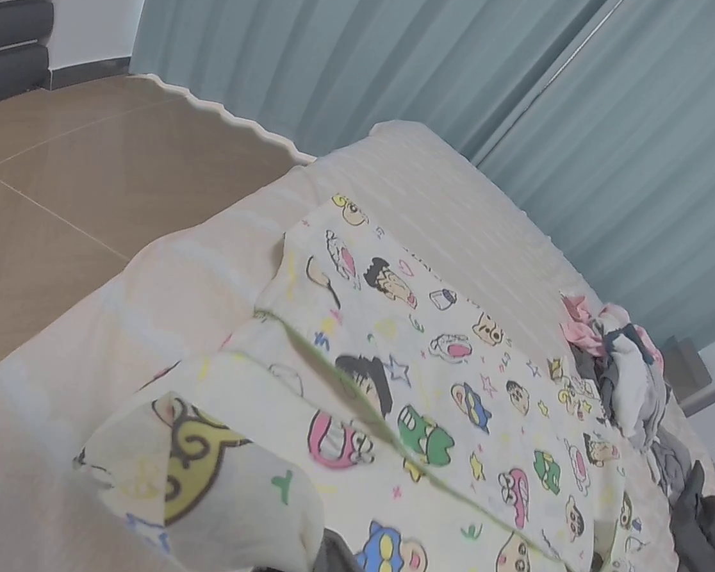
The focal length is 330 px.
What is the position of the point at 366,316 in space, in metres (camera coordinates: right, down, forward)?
(0.007, 0.024, 0.269)

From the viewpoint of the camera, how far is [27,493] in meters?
0.077

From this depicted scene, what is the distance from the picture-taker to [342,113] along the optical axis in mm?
1389

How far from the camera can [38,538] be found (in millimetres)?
68

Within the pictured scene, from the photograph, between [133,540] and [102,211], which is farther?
[102,211]

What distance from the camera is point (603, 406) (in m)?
0.501

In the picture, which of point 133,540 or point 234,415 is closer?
point 133,540

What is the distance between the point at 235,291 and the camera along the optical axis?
0.219 metres

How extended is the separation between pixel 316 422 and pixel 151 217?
0.850 m

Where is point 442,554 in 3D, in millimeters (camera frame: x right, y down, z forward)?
(58, 158, 160)

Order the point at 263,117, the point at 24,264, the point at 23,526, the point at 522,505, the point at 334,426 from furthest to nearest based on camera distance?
the point at 263,117, the point at 24,264, the point at 522,505, the point at 334,426, the point at 23,526

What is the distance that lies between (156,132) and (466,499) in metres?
1.412

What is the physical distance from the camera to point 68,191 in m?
0.695

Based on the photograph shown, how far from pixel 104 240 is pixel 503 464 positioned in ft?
2.863

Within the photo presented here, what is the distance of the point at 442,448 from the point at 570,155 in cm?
146.0

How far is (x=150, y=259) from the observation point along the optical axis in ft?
0.700

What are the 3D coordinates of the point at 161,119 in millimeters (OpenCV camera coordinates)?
(-758, -716, 1180)

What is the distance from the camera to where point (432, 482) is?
18.8 cm

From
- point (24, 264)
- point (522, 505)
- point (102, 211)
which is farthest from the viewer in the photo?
point (102, 211)

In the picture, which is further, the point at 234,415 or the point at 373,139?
the point at 373,139

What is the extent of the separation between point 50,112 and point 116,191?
0.618 metres

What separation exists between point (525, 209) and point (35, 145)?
71.96 inches

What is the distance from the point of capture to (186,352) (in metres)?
0.165
